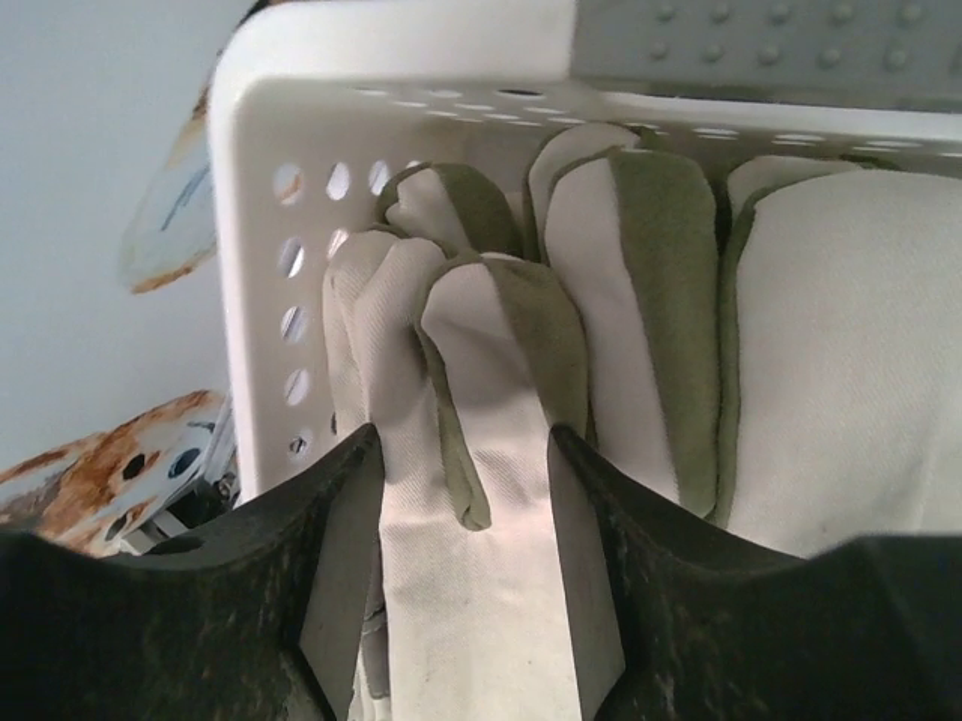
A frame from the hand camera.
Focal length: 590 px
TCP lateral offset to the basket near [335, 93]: Left 0.024 m.
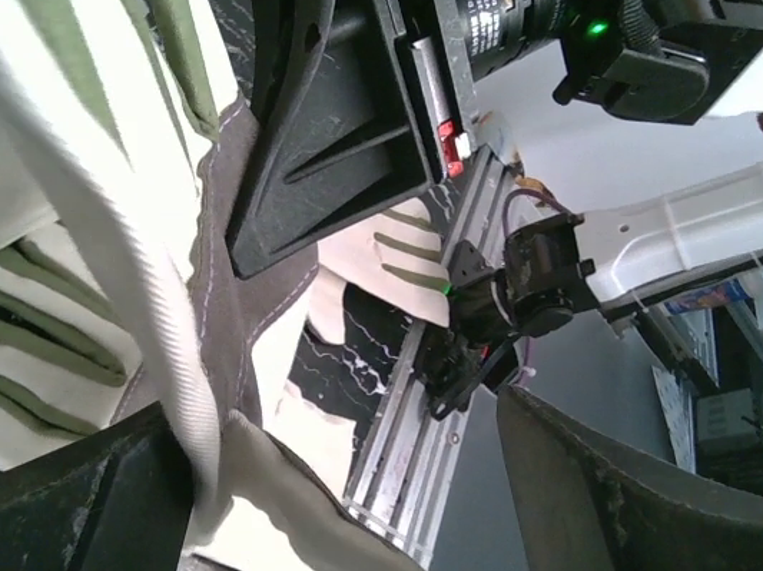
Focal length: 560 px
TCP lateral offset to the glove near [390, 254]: Right 0.030 m.
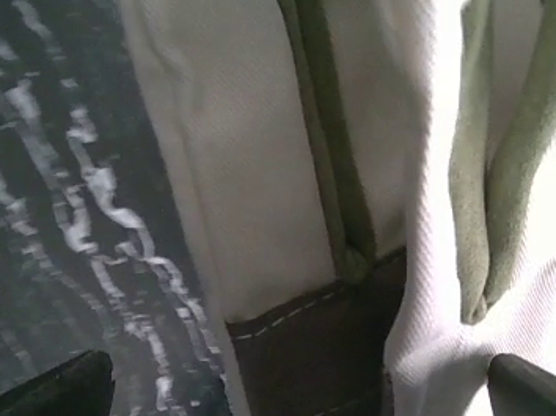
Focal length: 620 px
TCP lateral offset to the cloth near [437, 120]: Right 0.022 m.
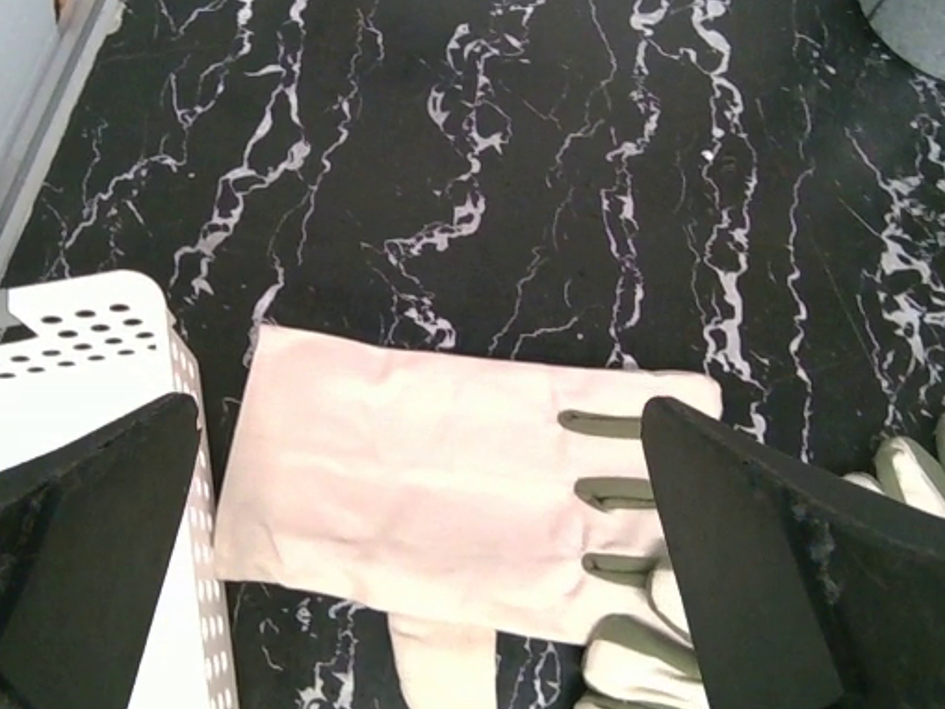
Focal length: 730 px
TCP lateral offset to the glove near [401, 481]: Left 0.010 m.
